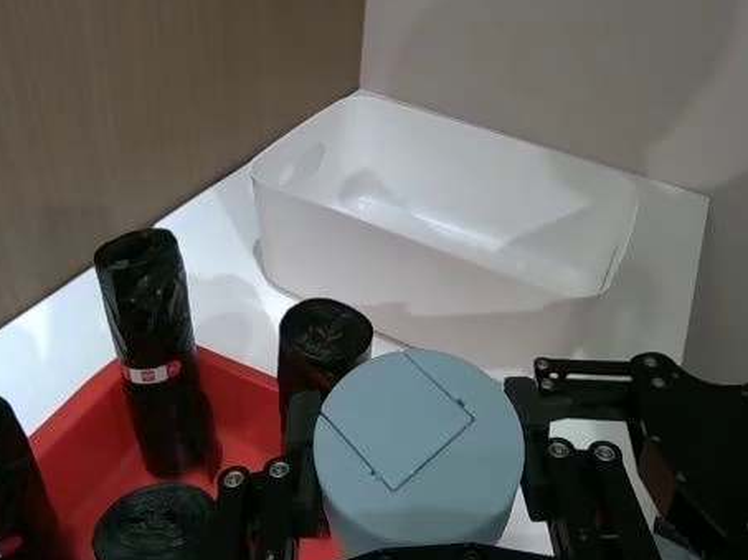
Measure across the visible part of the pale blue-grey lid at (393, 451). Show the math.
True size ≈ 5.3 cm
Edges: (315, 459), (522, 440)
Size in pixels = √((522 - 315)² + (459 - 440)²) = 208 px
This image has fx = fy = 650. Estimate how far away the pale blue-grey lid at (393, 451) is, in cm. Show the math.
Depth = focal length · true size / size in pixels = 650 · 5.3 / 208 = 16.6 cm
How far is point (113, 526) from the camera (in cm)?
23.6
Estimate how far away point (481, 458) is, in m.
0.16
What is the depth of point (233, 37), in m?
0.64
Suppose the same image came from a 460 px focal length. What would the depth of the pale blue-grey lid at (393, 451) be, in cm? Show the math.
Depth = focal length · true size / size in pixels = 460 · 5.3 / 208 = 11.7 cm
